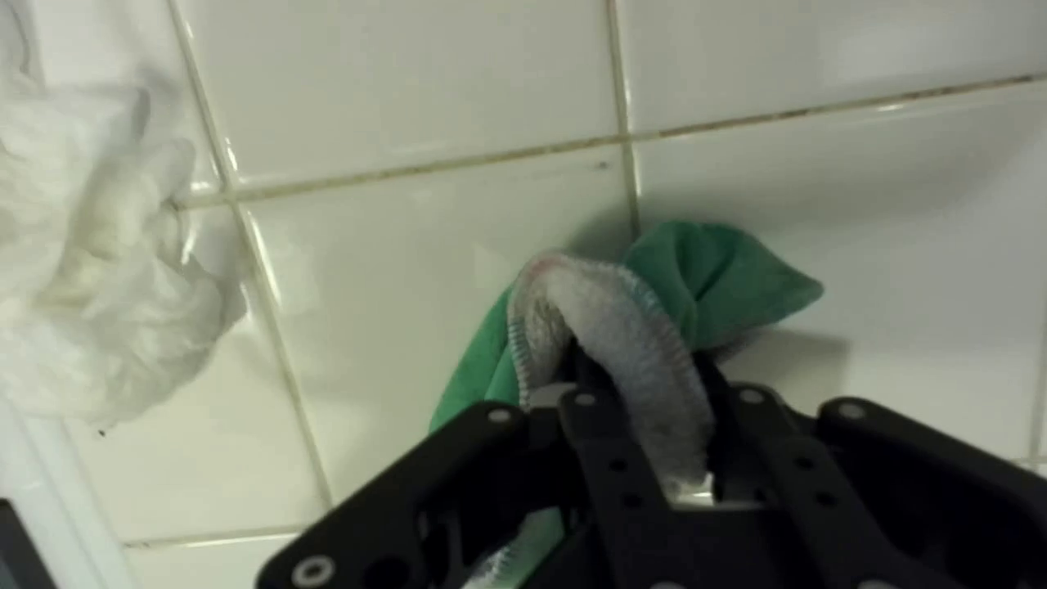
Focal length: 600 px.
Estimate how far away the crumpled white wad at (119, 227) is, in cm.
16.2
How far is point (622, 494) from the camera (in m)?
0.090
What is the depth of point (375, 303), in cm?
17.9
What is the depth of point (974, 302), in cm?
16.6
